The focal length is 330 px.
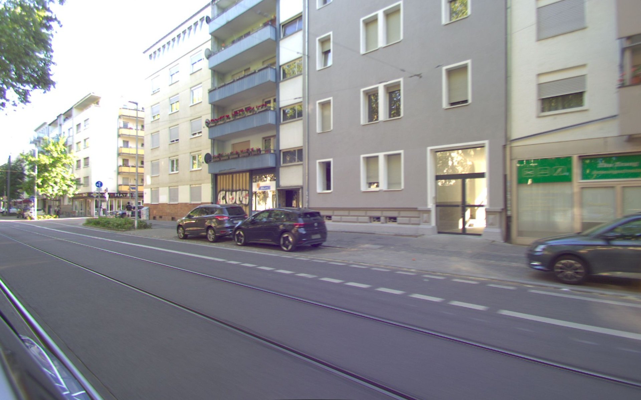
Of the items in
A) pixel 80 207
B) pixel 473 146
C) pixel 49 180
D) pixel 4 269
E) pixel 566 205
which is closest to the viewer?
pixel 4 269

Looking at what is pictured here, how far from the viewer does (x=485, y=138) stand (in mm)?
13206

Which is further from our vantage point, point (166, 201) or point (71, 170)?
point (71, 170)

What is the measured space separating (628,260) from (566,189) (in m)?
6.56

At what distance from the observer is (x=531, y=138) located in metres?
12.3

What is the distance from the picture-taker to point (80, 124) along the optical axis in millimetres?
51385

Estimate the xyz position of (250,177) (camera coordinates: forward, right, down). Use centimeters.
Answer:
(2321, -454, -147)

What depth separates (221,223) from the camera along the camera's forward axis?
1478cm

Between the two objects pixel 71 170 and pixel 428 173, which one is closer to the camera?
pixel 428 173

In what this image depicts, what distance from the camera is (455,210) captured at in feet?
55.9

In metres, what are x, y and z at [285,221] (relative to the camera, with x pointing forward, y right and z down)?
(12.05, -1.06, 0.79)

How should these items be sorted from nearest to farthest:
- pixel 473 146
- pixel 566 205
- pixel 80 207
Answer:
pixel 566 205 → pixel 473 146 → pixel 80 207

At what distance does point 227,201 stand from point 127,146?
3498cm

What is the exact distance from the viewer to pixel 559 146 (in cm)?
1176

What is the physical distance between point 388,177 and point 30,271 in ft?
44.7

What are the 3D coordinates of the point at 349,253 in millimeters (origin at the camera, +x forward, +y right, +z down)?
(11599, 1187, 1838)

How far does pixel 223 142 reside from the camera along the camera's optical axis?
2658cm

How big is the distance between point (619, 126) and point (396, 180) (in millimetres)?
8089

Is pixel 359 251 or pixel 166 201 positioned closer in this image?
pixel 359 251

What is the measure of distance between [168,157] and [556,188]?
30.1 metres

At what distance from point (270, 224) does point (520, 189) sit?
9575mm

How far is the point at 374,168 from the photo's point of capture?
16890mm

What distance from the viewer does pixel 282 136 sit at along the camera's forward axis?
836 inches
